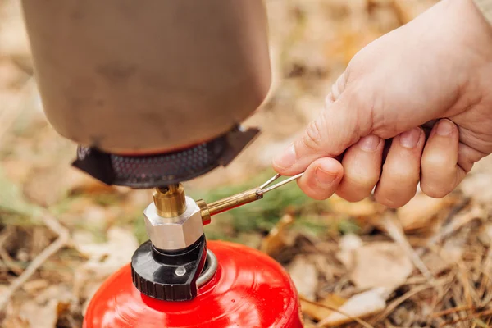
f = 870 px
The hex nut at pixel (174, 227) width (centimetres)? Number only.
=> 2.6
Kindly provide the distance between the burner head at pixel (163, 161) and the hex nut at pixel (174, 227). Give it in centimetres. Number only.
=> 5.6
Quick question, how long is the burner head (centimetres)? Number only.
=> 8.1
